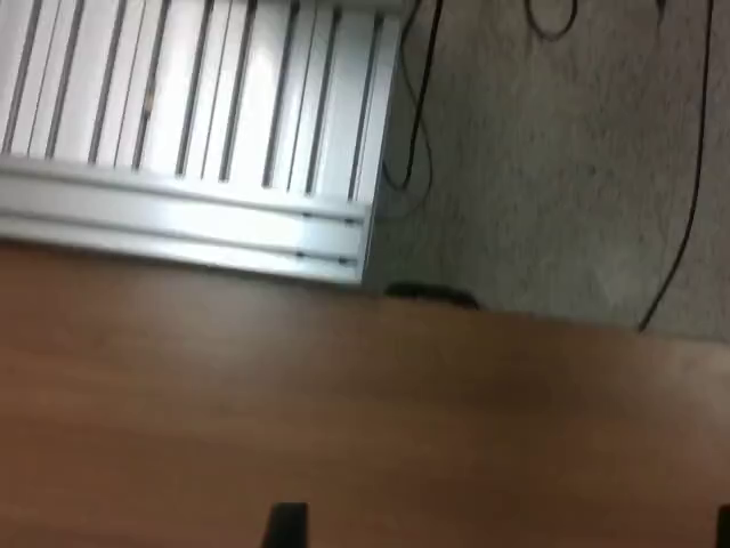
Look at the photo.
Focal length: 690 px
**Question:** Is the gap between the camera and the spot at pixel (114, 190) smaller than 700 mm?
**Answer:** yes

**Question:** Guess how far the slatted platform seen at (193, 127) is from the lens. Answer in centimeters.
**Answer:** 49.1 cm

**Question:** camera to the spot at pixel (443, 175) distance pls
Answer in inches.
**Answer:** 49.3 in

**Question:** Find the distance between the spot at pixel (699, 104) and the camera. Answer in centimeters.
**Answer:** 127.0 cm

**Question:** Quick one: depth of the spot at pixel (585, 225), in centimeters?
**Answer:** 124.3 cm

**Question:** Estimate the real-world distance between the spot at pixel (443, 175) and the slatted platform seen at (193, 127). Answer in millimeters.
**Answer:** 809 mm

